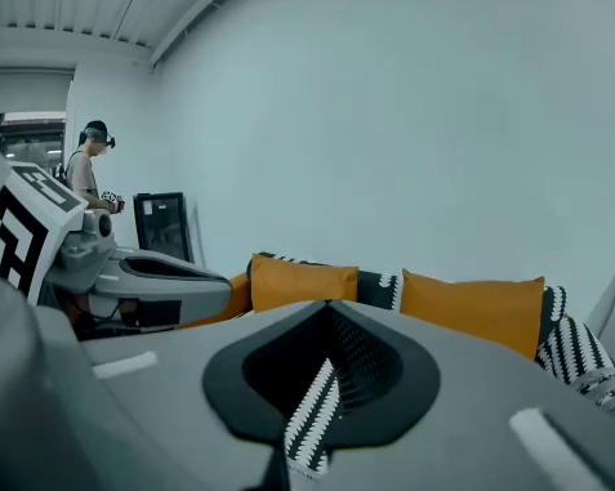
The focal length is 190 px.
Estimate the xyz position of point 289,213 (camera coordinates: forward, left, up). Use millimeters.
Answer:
(979, 93, 161)

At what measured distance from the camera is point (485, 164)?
0.474 m

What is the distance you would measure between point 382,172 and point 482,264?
0.536 metres

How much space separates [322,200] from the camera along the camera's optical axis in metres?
0.859

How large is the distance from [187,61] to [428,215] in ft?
7.640

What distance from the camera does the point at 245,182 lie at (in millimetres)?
1097

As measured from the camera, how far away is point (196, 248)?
161.7 centimetres

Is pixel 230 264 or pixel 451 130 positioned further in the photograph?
pixel 230 264

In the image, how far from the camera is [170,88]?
56.49 inches

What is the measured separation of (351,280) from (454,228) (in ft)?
1.413

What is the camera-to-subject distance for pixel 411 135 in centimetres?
58.3

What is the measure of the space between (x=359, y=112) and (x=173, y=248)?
1695mm

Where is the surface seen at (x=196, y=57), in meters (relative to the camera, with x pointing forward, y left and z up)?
(1.131, 1.042, 1.566)

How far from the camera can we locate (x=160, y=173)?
1.815 metres

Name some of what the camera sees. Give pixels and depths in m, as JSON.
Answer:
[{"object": "plain white wall", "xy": [436, 80], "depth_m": 0.462}]

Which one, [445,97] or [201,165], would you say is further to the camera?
[201,165]

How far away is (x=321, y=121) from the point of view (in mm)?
755

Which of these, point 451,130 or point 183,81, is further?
point 183,81
